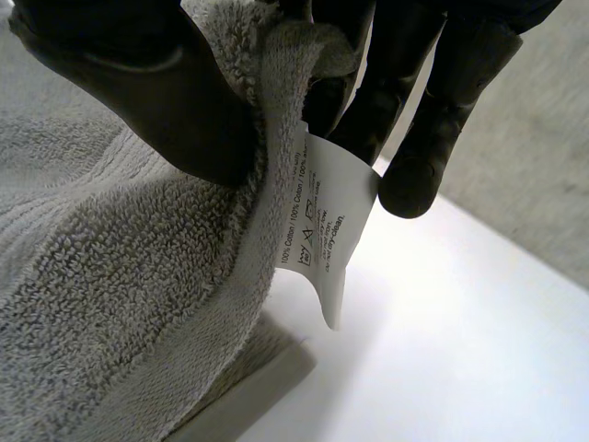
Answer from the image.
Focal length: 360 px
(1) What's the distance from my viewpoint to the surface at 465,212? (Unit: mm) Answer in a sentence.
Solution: The surface at 465,212 is at a depth of 564 millimetres.
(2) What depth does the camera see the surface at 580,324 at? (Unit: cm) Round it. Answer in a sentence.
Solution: Relative to the camera, the surface at 580,324 sits at a depth of 43 centimetres.
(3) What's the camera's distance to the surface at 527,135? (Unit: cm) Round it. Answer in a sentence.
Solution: From where the picture was taken, the surface at 527,135 is about 50 centimetres away.
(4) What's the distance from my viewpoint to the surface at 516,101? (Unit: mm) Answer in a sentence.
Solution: From where the picture was taken, the surface at 516,101 is about 495 millimetres away.
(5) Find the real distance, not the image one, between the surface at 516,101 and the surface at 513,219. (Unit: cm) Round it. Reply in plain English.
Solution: Straight-line distance, the surface at 516,101 to the surface at 513,219: 17 centimetres.
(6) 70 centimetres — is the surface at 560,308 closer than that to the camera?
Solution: yes
